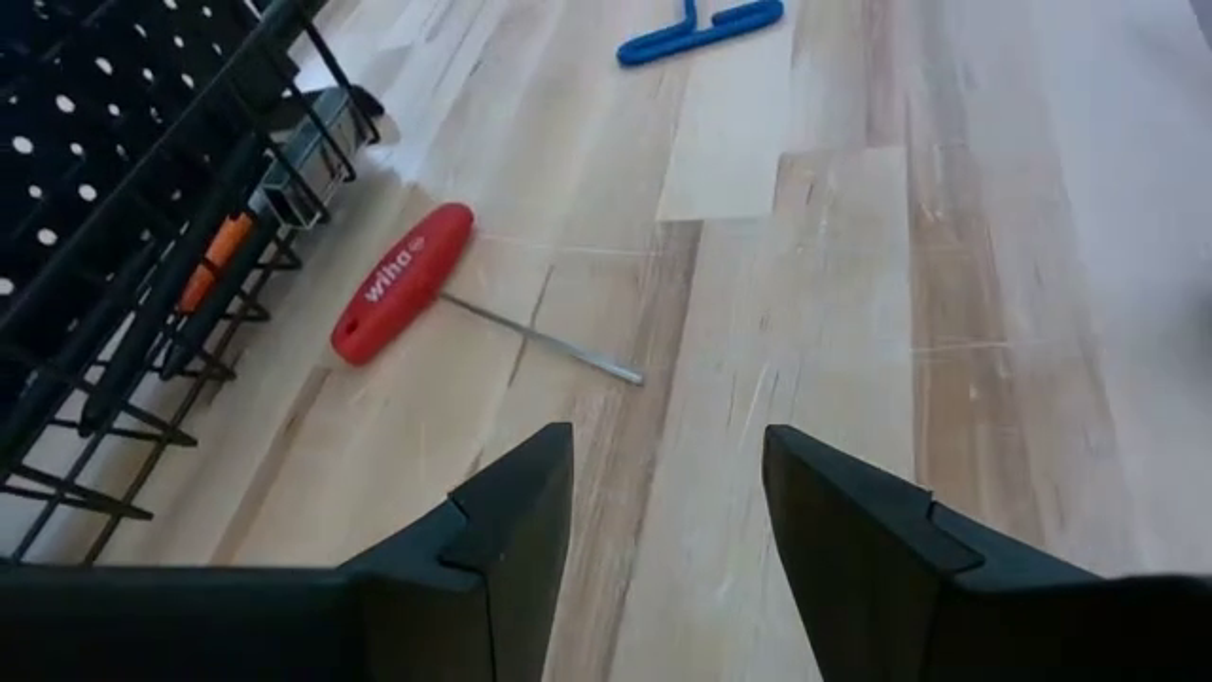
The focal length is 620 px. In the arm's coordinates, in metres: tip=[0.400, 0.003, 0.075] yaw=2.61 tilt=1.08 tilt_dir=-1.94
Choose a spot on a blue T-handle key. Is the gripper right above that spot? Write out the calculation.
Blue T-handle key: at (699, 29)
Spot straight below the gripper: (726, 578)
Error right in the image ≈ 0.023 m, after correcting for the viewing angle (in raw pixels, the point is left of the landing spot)
Error up in the image ≈ 0.250 m
Image right, in the arm's axes = (cos(yaw), sin(yaw)) = (cos(2.61), sin(2.61)) = (-0.862, 0.507)
Image up, in the arm's axes = (-sin(yaw), cos(yaw)) = (-0.507, -0.862)
Move = error right × image right + error up × image up = 0.023 × (-0.862, 0.507) + 0.250 × (-0.507, -0.862) = (-0.147, -0.204) m
New position = tip + move = (0.400, 0.003) + (-0.147, -0.204) = (0.253, -0.201) m
Distance to move = √((-0.147)² + (-0.204)²) = 0.251 m
Lined up (within 0.02 m)? 0.251 ≥ 0.02, so no
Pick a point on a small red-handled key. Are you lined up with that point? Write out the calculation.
Small red-handled key: at (404, 281)
Spot straight below the gripper: (726, 578)
Error right in the image ≈ -0.106 m
Error up in the image ≈ 0.117 m
Image right, in the arm's axes = (cos(yaw), sin(yaw)) = (cos(2.61), sin(2.61)) = (-0.862, 0.507)
Image up, in the arm's axes = (-sin(yaw), cos(yaw)) = (-0.507, -0.862)
Move = error right × image right + error up × image up = -0.106 × (-0.862, 0.507) + 0.117 × (-0.507, -0.862) = (0.032, -0.155) m
New position = tip + move = (0.400, 0.003) + (0.032, -0.155) = (0.432, -0.152) m
Distance to move = √(0.032² + (-0.155)²) = 0.158 m
Lined up (within 0.02 m)? 0.158 ≥ 0.02, so no
